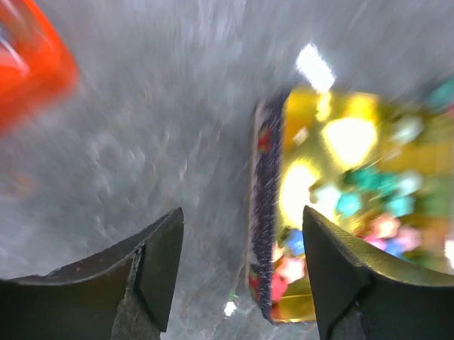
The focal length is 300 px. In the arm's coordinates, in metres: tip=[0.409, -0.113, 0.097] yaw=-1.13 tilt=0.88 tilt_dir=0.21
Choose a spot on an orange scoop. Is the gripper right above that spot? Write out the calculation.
Orange scoop: pixel (38, 65)
Spot straight below the gripper: (213, 197)
Gap right in the picture ≈ -0.117 m
Gap up in the picture ≈ 0.092 m
Picture right, in the arm's axes = (cos(yaw), sin(yaw)) = (cos(-1.13), sin(-1.13)) = (0.427, -0.904)
Picture up, in the arm's axes = (-sin(yaw), cos(yaw)) = (0.904, 0.427)
Move = gap right · picture right + gap up · picture up = -0.117 · (0.427, -0.904) + 0.092 · (0.904, 0.427) = (0.033, 0.145) m
New position = tip + move = (0.409, -0.113) + (0.033, 0.145) = (0.442, 0.032) m
Distance to move = √(0.033² + 0.145²) = 0.149 m
Lined up (within 0.02 m)? 0.149 ≥ 0.02, so no
